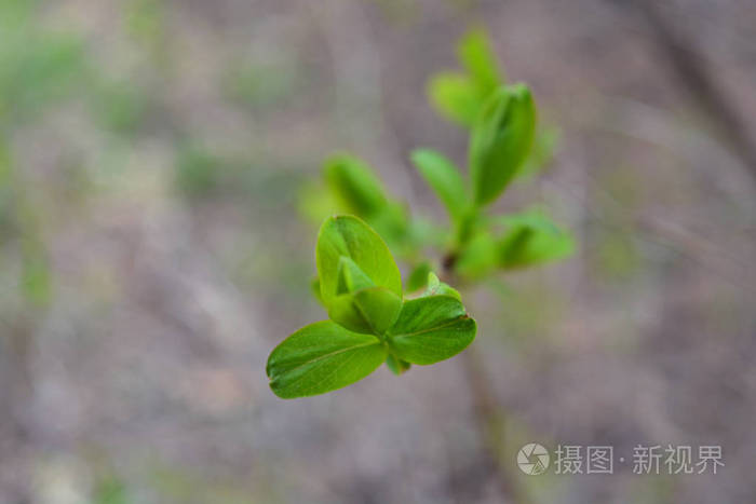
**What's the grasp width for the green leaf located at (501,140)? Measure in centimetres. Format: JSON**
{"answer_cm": 1.1}

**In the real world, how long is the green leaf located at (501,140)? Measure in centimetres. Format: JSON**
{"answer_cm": 2.4}

